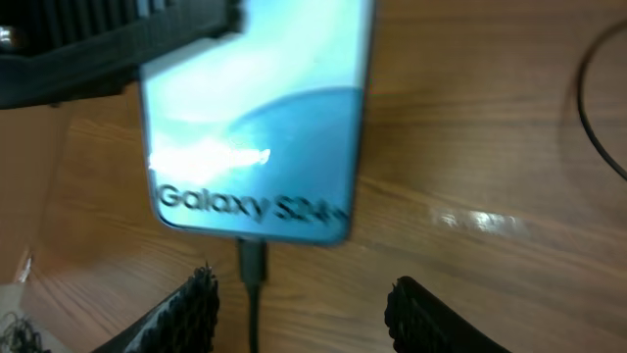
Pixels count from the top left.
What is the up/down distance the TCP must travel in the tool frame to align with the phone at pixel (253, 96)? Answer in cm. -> Roughly 5.1 cm up.
